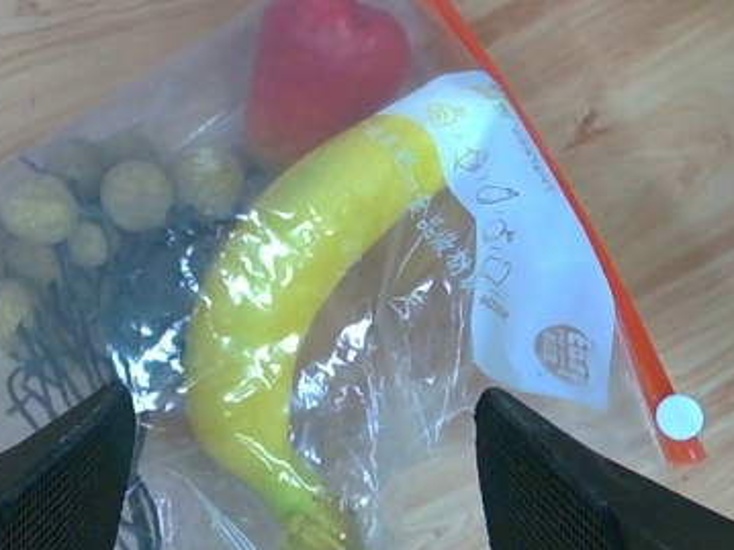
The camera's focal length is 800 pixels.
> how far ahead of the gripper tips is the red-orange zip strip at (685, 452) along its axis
About 6.0 cm.
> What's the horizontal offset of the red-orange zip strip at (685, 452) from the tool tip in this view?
Right: 13.2 cm.
